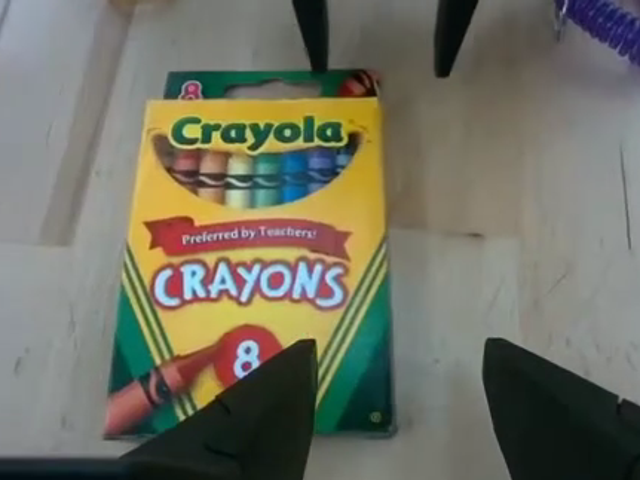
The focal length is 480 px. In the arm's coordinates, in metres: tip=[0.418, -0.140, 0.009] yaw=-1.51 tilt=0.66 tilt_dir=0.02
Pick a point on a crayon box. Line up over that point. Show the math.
Crayon box: pixel (259, 245)
Going straight down, the gripper lands at: (397, 362)
Gap right in the image ≈ -0.036 m
Gap up in the image ≈ 0.030 m
Image right, in the arm's axes = (cos(yaw), sin(yaw)) = (cos(-1.51), sin(-1.51)) = (0.061, -0.998)
Image up, in the arm's axes = (-sin(yaw), cos(yaw)) = (0.998, 0.061)
Move = gap right × image right + gap up × image up = -0.036 × (0.061, -0.998) + 0.030 × (0.998, 0.061) = (0.028, 0.038) m
Goal = tip + move = (0.418, -0.140) + (0.028, 0.038) = (0.446, -0.102) m
Length of the move = √(0.028² + 0.038²) = 0.047 m
Lined up already (within 0.02 m)? 0.047 ≥ 0.02, so no
